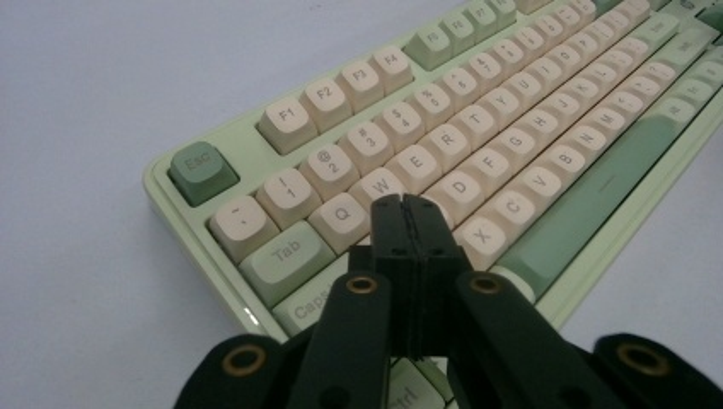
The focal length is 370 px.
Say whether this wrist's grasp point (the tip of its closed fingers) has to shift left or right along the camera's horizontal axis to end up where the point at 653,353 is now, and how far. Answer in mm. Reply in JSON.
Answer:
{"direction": "right", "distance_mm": 34}

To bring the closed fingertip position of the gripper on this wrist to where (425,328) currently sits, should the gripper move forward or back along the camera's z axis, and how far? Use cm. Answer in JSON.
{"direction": "back", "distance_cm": 3.9}

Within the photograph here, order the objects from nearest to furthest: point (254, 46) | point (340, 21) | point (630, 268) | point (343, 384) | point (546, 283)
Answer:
point (343, 384)
point (546, 283)
point (630, 268)
point (254, 46)
point (340, 21)

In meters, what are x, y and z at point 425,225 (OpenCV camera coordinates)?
(0.014, 0.005, 0.083)

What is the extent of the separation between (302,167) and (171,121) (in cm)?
9.5

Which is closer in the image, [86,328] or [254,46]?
[86,328]

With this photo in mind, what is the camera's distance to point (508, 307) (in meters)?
0.061

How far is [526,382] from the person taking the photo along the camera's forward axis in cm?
4.6

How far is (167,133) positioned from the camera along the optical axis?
0.608 feet

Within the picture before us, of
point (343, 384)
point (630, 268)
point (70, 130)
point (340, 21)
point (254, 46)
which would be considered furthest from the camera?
point (340, 21)

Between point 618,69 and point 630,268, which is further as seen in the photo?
point 618,69

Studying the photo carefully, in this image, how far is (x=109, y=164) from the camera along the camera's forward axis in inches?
6.80

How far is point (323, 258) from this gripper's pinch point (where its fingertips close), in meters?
0.027

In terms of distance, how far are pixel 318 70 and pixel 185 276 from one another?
137 millimetres

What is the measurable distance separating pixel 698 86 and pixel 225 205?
238 mm

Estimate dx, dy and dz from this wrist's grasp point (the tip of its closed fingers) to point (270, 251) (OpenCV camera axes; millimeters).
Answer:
(-39, 8, 7)

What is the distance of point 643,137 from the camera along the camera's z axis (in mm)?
167

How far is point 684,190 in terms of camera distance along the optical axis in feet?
0.618

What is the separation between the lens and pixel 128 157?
0.176 meters

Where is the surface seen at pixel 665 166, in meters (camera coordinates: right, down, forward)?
(0.137, -0.018, 0.166)

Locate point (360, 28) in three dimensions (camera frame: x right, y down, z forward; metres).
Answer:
(-0.001, -0.117, 0.244)

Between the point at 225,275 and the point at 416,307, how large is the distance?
0.072 meters

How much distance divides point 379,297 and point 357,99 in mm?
112

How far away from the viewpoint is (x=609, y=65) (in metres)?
0.193

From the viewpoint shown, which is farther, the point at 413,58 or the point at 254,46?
the point at 254,46

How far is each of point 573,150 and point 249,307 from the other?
0.144 m

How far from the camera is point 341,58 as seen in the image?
22.6 centimetres
